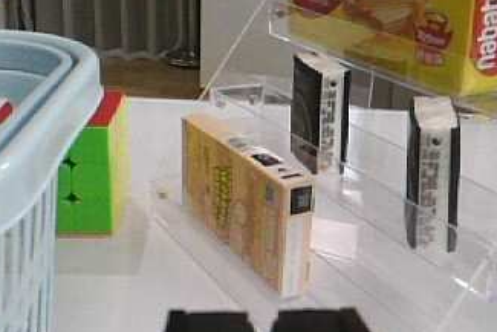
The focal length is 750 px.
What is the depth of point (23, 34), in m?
0.391
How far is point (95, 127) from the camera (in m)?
0.546
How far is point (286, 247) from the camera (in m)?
0.481
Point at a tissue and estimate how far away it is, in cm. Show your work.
Position in the image: (318, 112)
Edge pixels: (319, 55), (319, 172)
Apparent size = 172 - 55 = 117 px
True size: about 7.9 cm
Distance = focal length * true size / apparent size = 750 * 7.9 / 117 = 50.6 cm
